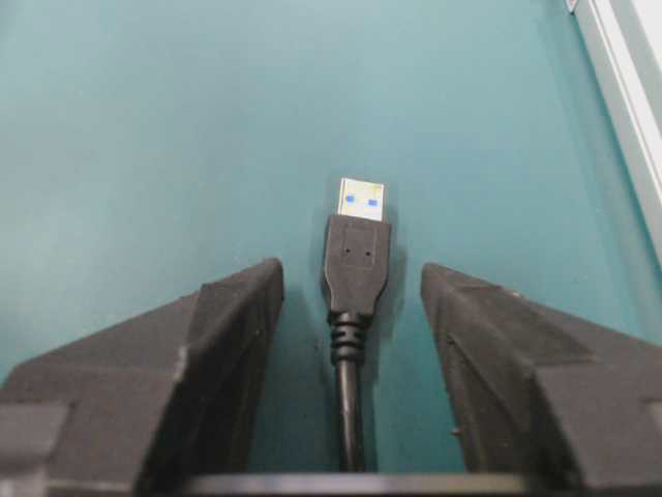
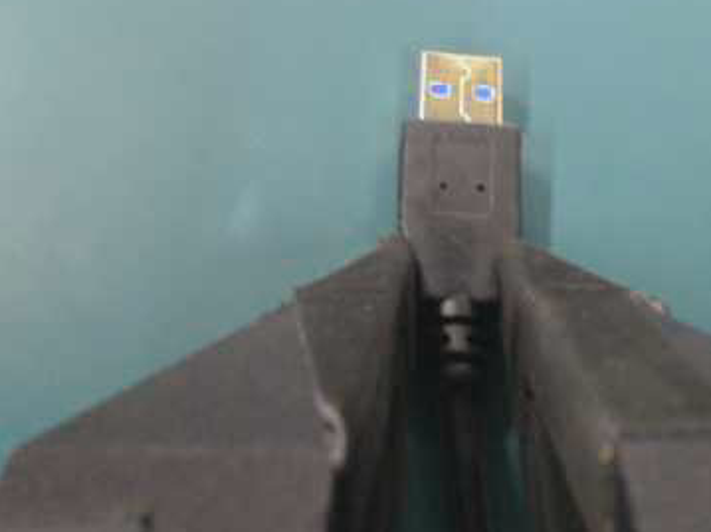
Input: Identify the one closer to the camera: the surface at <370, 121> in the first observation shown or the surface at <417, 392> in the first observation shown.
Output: The surface at <417, 392> in the first observation shown.
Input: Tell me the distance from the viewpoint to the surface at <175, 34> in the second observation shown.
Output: Roughly 16.8 centimetres from the viewpoint.
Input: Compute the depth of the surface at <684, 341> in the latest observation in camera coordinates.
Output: Estimated at 10.3 centimetres.
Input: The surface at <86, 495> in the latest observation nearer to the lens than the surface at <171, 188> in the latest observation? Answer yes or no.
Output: Yes.
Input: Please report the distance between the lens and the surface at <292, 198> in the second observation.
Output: Depth: 16.0 centimetres.
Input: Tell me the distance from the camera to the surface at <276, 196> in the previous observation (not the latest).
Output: About 16.3 centimetres.
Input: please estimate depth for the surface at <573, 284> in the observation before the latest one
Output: Roughly 15.7 centimetres from the viewpoint.
